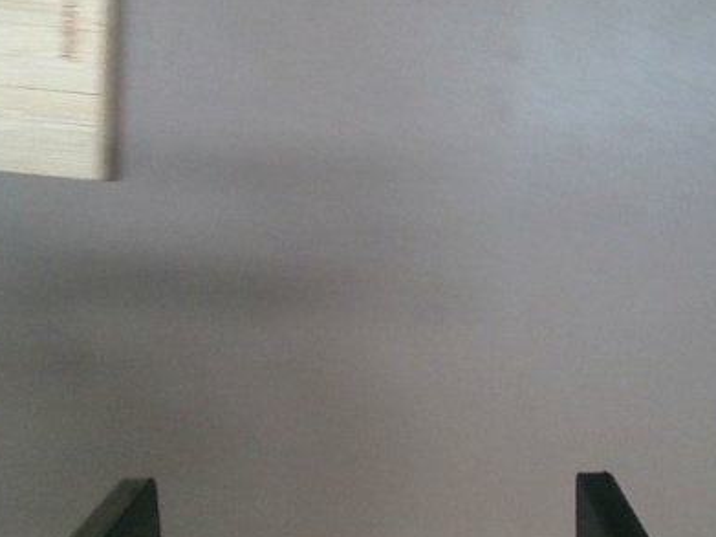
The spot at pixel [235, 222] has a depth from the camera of 539 mm.
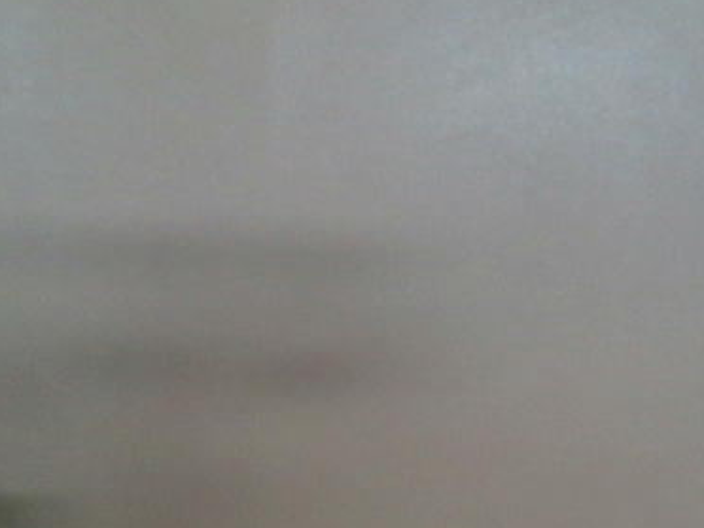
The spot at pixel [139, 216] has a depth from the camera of 630 mm.
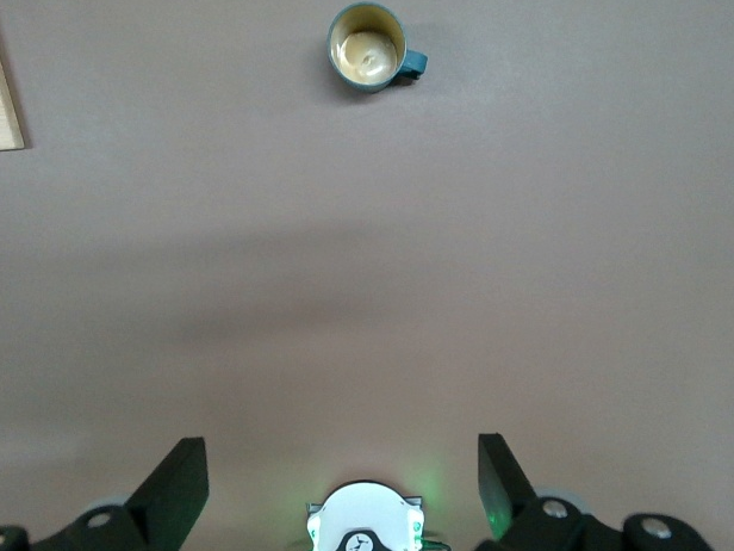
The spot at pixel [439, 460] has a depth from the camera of 706 mm.
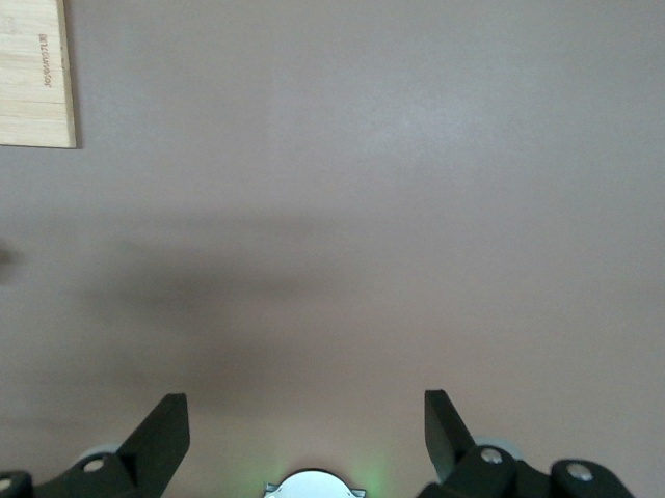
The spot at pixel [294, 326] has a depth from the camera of 654 mm.
